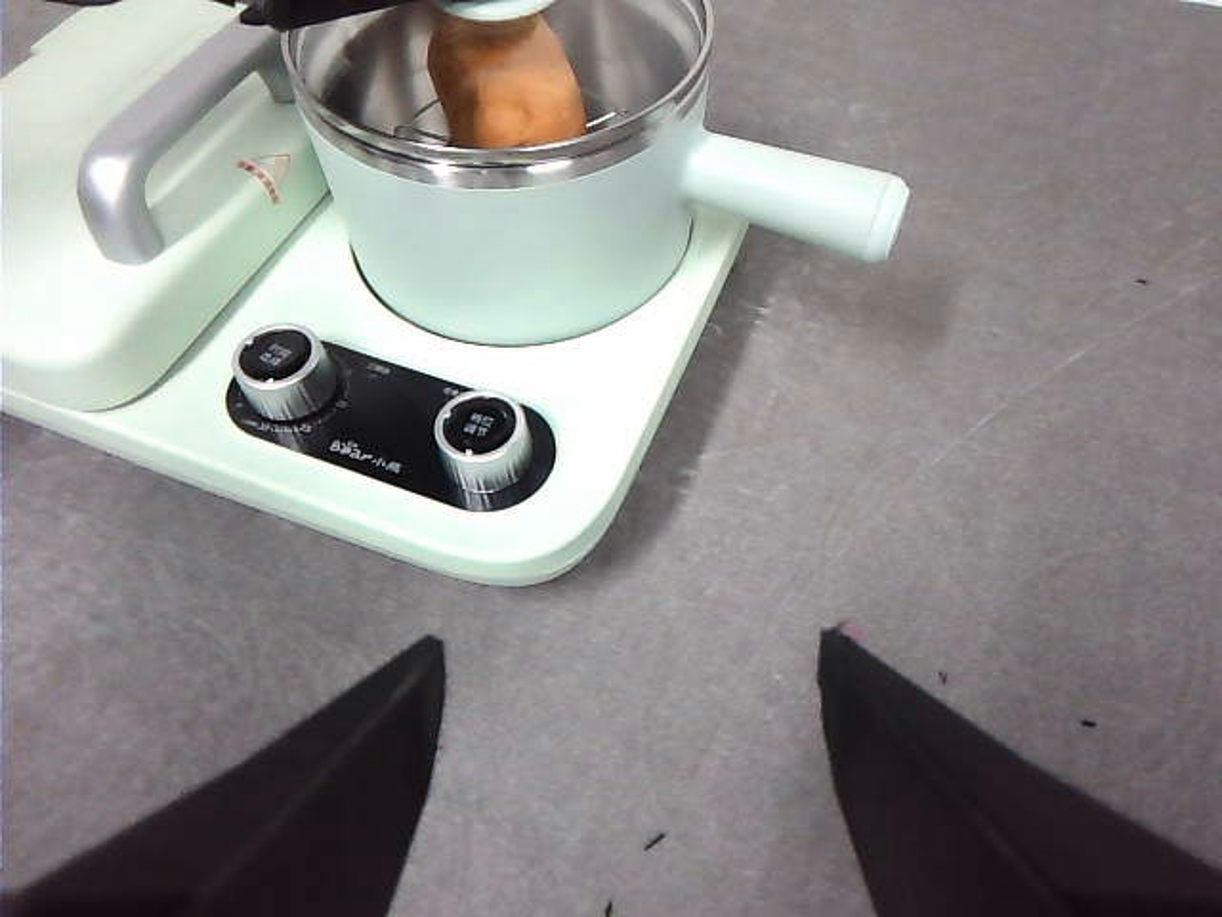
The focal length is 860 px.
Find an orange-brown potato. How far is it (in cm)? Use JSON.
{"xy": [506, 86], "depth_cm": 31.7}
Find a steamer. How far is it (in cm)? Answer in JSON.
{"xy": [518, 237], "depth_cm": 30.7}
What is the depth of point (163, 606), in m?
0.350
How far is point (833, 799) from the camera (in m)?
0.309
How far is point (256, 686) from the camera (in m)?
0.332
